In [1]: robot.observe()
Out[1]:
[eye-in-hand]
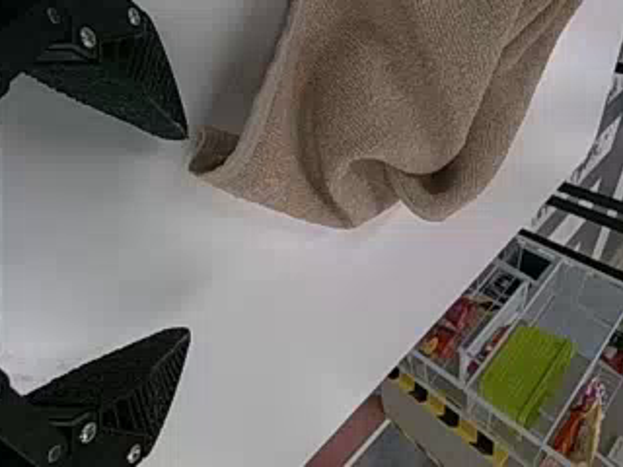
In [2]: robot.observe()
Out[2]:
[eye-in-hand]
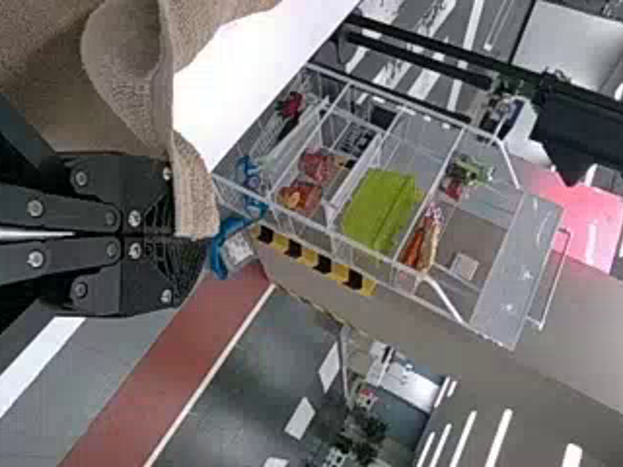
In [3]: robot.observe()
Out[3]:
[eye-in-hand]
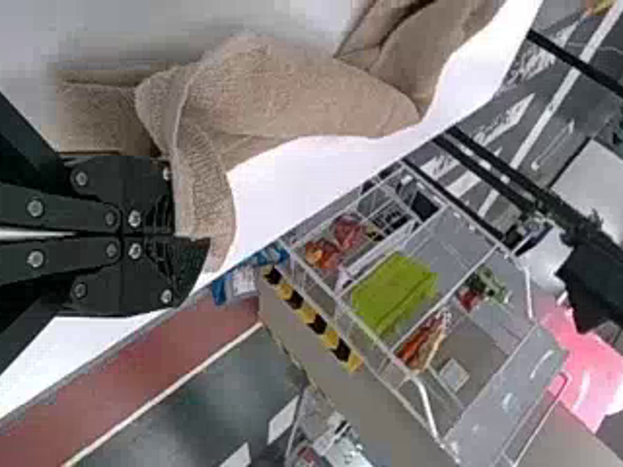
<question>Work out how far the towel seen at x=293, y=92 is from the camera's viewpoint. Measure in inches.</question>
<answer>12.0 inches</answer>
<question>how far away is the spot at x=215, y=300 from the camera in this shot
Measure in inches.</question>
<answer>89.3 inches</answer>
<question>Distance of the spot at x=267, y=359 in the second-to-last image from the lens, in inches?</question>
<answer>155.2 inches</answer>
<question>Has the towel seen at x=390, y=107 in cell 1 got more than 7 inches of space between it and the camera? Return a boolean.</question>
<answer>True</answer>
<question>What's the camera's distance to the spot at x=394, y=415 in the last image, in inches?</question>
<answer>83.4 inches</answer>
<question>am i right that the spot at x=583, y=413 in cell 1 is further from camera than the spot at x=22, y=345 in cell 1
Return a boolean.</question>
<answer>True</answer>
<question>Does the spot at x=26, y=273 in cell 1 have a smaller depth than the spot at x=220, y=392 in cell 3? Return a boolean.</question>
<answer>True</answer>
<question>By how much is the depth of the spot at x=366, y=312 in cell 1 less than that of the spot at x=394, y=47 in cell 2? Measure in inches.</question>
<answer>76.6 inches</answer>
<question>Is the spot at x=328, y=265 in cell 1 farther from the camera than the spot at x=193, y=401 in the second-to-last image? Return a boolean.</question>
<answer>False</answer>
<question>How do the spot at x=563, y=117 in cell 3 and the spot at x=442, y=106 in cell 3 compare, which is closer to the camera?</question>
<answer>The spot at x=442, y=106 in cell 3</answer>
